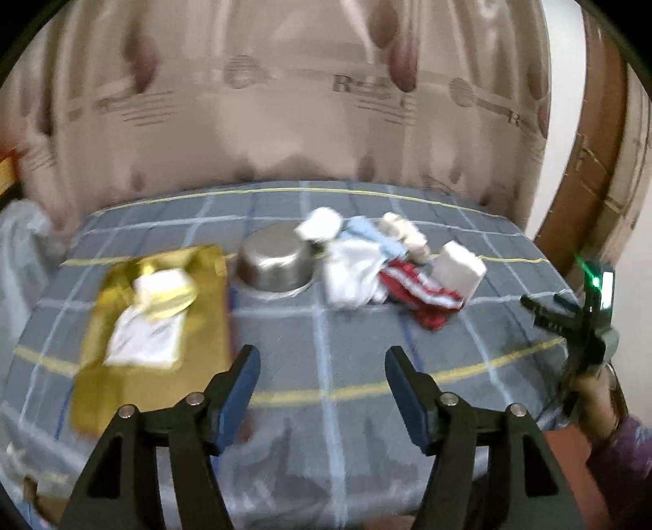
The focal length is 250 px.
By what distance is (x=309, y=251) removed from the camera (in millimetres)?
342

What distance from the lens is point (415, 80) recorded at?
1.171 feet

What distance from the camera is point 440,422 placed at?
65 mm

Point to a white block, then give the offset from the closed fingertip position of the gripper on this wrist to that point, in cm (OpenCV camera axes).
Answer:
(458,265), offset (18.7, -5.7, 17.4)

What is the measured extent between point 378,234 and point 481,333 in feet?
0.697

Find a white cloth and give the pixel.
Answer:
(351, 273)

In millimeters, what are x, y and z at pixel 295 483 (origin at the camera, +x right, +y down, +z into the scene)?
(-22, 167, 156)

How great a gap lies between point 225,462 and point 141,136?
618 mm

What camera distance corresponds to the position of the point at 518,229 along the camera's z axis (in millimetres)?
564

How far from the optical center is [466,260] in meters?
0.297

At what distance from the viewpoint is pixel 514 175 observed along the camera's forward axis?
0.547 m

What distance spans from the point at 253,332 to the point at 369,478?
19.5 centimetres

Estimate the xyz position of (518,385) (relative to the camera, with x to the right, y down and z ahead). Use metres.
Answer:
(0.252, 0.134, 0.226)

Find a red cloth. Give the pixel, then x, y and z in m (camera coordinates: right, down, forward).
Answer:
[424,294], at (0.122, 0.016, 0.280)

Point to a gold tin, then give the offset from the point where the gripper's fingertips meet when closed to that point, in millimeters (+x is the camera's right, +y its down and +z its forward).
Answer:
[154, 391], offset (-171, 78, 66)

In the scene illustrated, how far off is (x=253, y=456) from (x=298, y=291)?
0.206 metres

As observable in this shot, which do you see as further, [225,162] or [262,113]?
[225,162]

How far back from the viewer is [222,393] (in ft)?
0.253

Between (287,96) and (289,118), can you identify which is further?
(289,118)

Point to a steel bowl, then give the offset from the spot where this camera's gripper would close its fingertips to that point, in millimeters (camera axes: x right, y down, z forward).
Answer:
(277, 265), offset (-54, -55, 177)

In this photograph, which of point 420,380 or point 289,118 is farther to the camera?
point 289,118

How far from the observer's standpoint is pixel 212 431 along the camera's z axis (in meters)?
0.062
